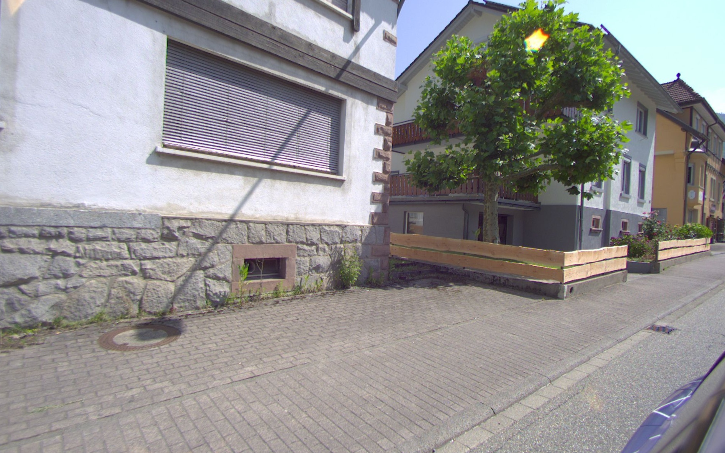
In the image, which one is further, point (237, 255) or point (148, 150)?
point (237, 255)

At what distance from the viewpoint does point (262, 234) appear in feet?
18.4

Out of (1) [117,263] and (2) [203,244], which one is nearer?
(1) [117,263]

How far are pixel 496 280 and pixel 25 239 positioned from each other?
748 cm

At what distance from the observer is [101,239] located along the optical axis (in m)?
4.21

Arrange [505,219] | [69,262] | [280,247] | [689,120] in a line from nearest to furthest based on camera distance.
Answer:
[69,262] → [280,247] → [505,219] → [689,120]

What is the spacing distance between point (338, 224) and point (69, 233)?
379 cm

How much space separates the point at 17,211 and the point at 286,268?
3.25 metres

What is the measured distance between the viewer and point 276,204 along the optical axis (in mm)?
5835

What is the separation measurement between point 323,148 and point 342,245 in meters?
1.66

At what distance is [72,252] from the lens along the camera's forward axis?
4.04 metres

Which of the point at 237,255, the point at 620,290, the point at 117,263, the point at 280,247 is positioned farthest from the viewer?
the point at 620,290

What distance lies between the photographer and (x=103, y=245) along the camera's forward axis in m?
4.25

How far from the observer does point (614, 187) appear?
15.4m

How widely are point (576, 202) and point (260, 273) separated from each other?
12.2m

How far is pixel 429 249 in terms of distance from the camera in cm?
908

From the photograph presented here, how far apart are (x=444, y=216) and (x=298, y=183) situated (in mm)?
7998

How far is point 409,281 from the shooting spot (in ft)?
24.9

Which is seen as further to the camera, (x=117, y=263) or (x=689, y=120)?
(x=689, y=120)

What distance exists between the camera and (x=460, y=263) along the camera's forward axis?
8549 millimetres

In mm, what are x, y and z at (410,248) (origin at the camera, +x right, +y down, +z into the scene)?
(1184, 527, 9430)

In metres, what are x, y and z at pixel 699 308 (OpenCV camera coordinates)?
(6.23, 1.45, 7.09)

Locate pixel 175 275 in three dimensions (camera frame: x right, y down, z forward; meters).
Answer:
(-2.36, 0.60, 4.78)
